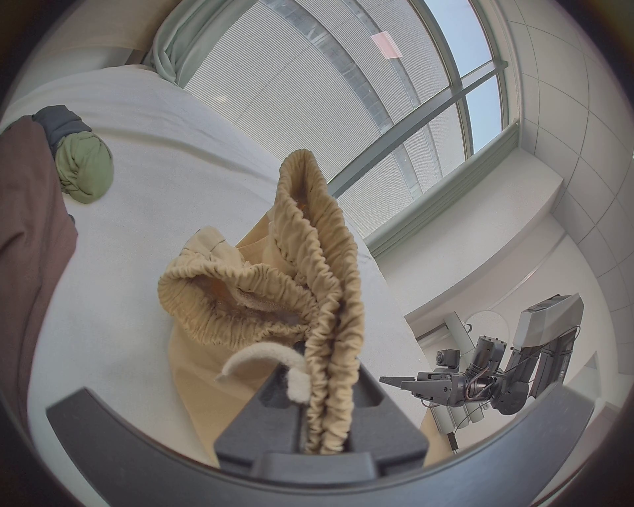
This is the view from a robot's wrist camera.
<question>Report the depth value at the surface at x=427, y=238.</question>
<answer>It's roughly 1.78 m from the lens.</answer>
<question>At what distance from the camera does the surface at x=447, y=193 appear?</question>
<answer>Approximately 1.54 m.</answer>
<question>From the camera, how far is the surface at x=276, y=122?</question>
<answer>About 0.94 m.</answer>
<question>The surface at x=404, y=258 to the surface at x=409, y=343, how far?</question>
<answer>About 1.35 m apart.</answer>
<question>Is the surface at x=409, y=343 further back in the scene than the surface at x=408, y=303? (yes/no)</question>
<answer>no</answer>
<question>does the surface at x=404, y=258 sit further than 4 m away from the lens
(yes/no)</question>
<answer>no</answer>
